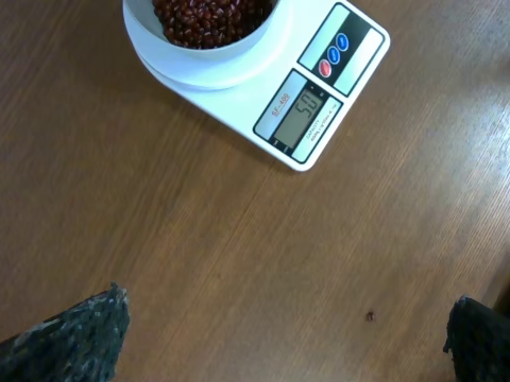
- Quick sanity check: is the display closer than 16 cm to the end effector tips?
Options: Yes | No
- No
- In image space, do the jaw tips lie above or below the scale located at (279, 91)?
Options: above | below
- below
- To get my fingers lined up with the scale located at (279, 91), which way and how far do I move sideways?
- 1.2 cm left
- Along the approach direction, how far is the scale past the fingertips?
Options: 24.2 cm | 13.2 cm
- 24.2 cm
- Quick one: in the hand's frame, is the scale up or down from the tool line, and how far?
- 1.7 cm up
